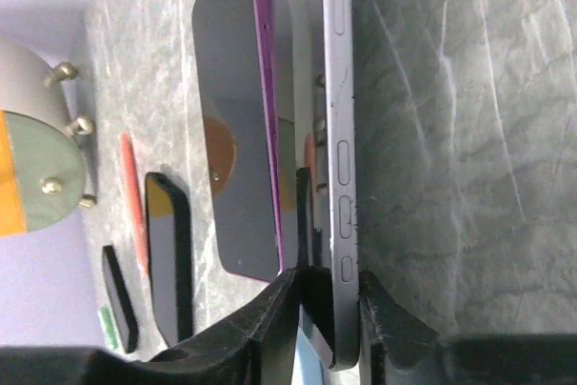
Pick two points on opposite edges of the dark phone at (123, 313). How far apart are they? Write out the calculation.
Physical span ≈ 15.6 cm
Opposite edges: (104, 246), (134, 350)
Apparent span = √((134 - 104)² + (350 - 246)²) = 108 px
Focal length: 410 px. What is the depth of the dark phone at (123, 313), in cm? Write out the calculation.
Distance from the camera = focal length × physical span / apparent span = 410 × 15.6 / 108 = 59.2 cm
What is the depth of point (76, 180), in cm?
58.2
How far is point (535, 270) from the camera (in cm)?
10.2
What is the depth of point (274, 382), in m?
0.10
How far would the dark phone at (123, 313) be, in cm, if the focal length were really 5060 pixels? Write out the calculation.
Distance from the camera = focal length × physical span / apparent span = 5060 × 15.6 / 108 = 730.9 cm
